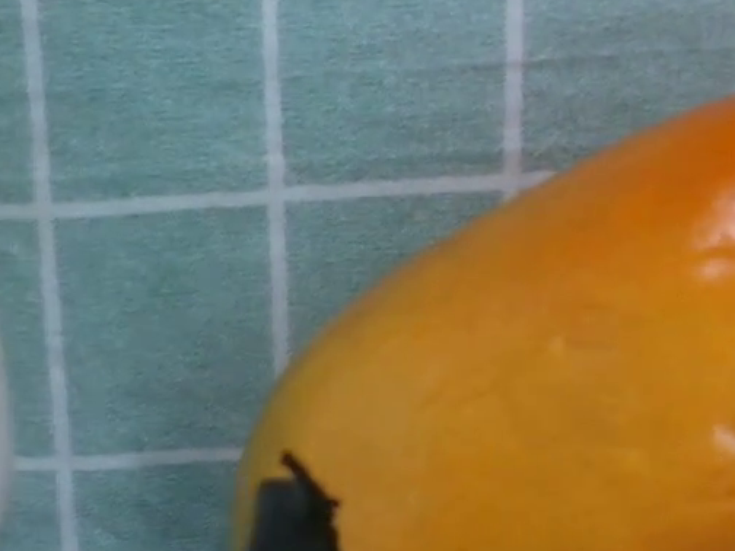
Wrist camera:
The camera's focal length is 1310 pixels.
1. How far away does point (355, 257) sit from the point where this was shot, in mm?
About 230 millimeters.
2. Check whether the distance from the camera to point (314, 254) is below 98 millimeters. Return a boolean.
false
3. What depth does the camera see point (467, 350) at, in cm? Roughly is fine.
Depth: 17 centimeters.
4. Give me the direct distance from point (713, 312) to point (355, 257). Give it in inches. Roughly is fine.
It's about 3 inches.
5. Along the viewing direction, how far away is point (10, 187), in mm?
Looks like 224 millimeters.
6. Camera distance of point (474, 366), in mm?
Roughly 173 millimeters.
